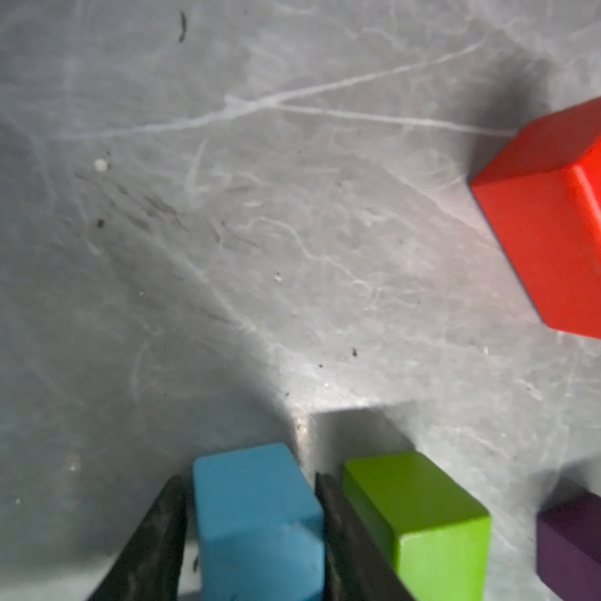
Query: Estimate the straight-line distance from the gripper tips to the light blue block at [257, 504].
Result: approximately 19 millimetres
